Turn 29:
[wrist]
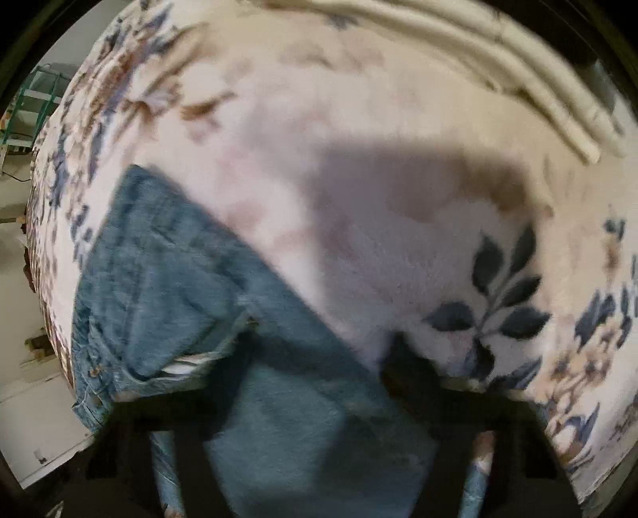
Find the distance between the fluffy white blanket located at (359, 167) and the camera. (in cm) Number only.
8.7

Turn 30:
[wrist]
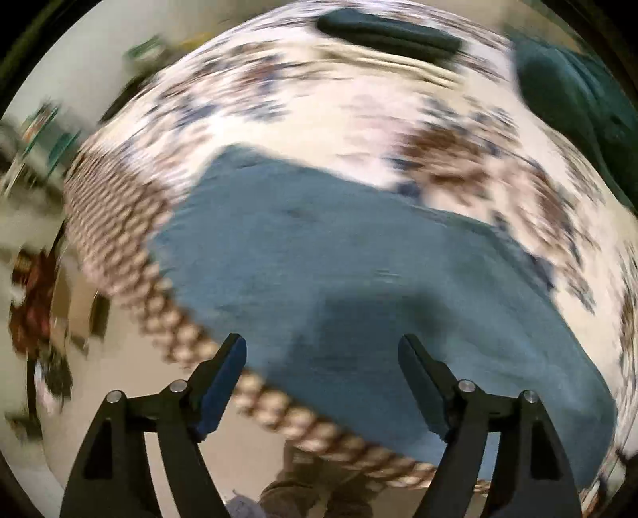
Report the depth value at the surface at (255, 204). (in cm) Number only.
24.0

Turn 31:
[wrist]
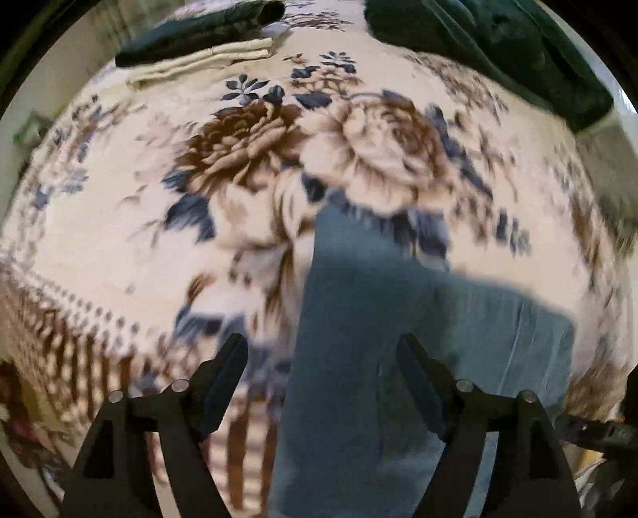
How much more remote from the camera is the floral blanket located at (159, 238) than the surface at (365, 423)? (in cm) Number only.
5.0

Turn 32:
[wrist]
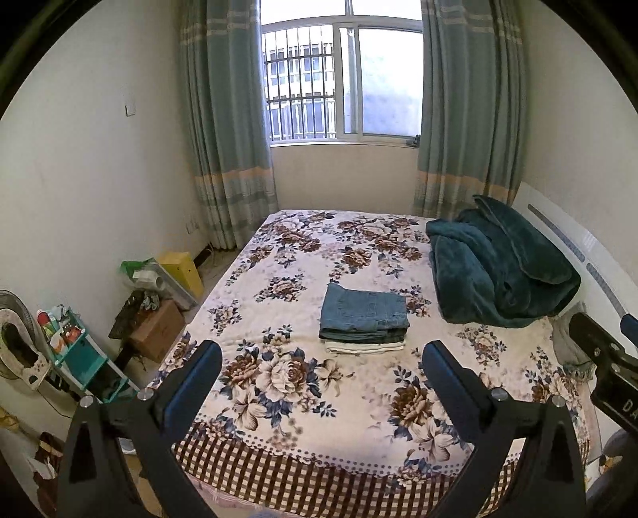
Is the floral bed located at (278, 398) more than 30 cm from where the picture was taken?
yep

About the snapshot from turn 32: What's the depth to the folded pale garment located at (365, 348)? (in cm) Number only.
77.1

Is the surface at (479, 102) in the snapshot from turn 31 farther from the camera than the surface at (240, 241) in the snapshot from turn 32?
nope

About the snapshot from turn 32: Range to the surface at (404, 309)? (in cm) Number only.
80.1

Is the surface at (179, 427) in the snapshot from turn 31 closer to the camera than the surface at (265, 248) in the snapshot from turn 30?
yep

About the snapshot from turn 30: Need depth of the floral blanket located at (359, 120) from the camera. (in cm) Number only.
30.4

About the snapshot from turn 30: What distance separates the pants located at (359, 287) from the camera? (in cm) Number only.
21.9

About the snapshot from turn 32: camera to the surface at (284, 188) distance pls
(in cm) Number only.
193.3

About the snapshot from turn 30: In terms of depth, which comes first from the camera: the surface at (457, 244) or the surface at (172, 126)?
surface at (457, 244)

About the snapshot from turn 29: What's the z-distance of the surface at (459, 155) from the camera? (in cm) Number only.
7.8

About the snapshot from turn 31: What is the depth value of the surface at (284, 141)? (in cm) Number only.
23.4

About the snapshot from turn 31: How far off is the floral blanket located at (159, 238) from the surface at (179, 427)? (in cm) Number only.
20.3

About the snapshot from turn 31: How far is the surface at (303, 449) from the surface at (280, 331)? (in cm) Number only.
9.6

